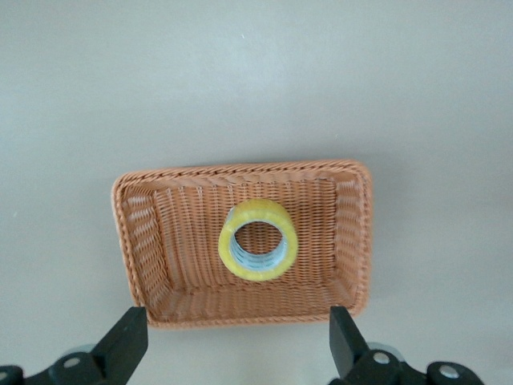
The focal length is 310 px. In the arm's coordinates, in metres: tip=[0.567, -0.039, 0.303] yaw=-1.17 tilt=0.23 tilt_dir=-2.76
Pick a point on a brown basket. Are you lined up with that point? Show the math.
Brown basket: pixel (170, 210)
Spot straight below the gripper: (251, 178)
Gap right in the image ≈ -0.125 m
Gap up in the image ≈ -0.054 m
Image right, in the arm's axes = (cos(yaw), sin(yaw)) = (cos(-1.17), sin(-1.17)) = (0.390, -0.921)
Image up, in the arm's axes = (-sin(yaw), cos(yaw)) = (0.921, 0.390)
Move = gap right * image right + gap up * image up = -0.125 * (0.390, -0.921) + (-0.054) * (0.921, 0.390) = (-0.098, 0.094) m
New position = tip + move = (0.567, -0.039) + (-0.098, 0.094) = (0.469, 0.055) m
Distance to move = sqrt((-0.098)^2 + 0.094^2) = 0.136 m
Lined up (within 0.02 m)? 0.136 >= 0.02, so no
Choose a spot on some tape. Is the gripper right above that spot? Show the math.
Tape: pixel (250, 266)
Spot straight below the gripper: (251, 178)
Gap right in the image ≈ -0.004 m
Gap up in the image ≈ -0.125 m
Image right, in the arm's axes = (cos(yaw), sin(yaw)) = (cos(-1.17), sin(-1.17)) = (0.390, -0.921)
Image up, in the arm's axes = (-sin(yaw), cos(yaw)) = (0.921, 0.390)
Move = gap right * image right + gap up * image up = -0.004 * (0.390, -0.921) + (-0.125) * (0.921, 0.390) = (-0.117, -0.045) m
New position = tip + move = (0.567, -0.039) + (-0.117, -0.045) = (0.450, -0.084) m
Distance to move = sqrt((-0.117)^2 + (-0.045)^2) = 0.125 m
Lined up (within 0.02 m)? 0.125 >= 0.02, so no
